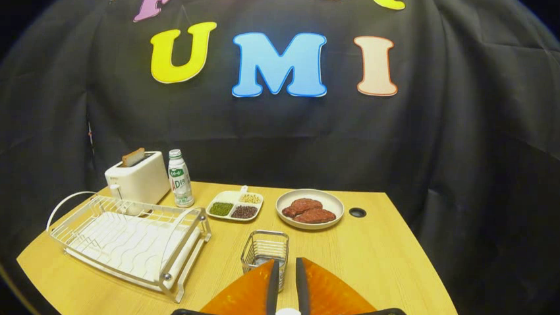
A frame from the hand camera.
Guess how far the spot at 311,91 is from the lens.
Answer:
I'd estimate 759 millimeters.
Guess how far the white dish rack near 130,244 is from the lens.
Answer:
I'd estimate 400 millimeters.
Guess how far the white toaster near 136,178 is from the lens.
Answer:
I'd estimate 517 millimeters.
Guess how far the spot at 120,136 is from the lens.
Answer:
I'd estimate 820 millimeters.
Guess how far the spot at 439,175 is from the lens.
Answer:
I'd estimate 689 millimeters.
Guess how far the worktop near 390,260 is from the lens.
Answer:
I'd estimate 384 millimeters.
